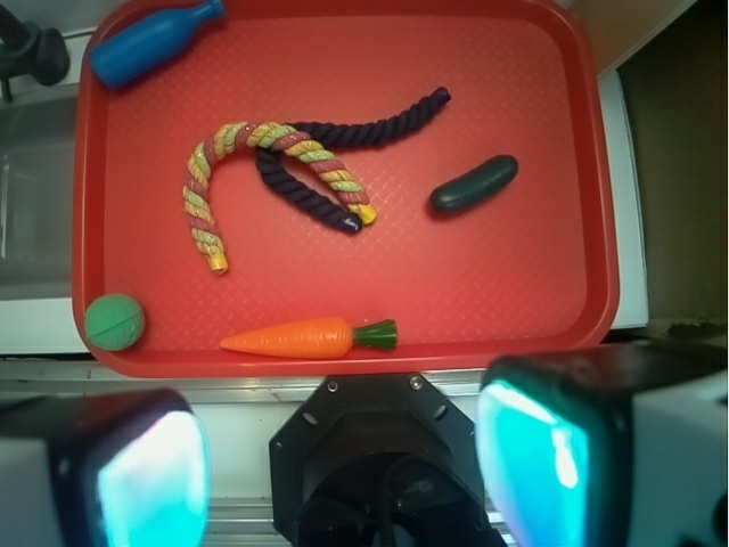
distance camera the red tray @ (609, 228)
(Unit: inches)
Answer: 10.8
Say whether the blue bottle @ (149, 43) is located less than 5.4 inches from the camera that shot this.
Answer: no
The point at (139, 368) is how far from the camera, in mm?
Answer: 260
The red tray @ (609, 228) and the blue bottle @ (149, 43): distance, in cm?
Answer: 37.4
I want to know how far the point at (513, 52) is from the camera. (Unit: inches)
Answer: 11.7
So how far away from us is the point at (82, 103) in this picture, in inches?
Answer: 10.8
